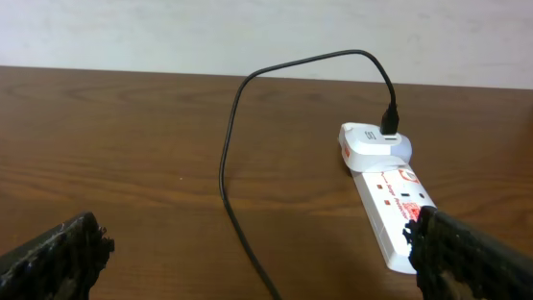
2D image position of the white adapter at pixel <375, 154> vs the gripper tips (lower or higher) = higher
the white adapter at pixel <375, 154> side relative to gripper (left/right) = right
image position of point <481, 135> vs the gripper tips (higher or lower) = higher
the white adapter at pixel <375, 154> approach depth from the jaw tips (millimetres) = 213
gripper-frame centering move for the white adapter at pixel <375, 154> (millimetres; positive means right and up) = (130, -91)
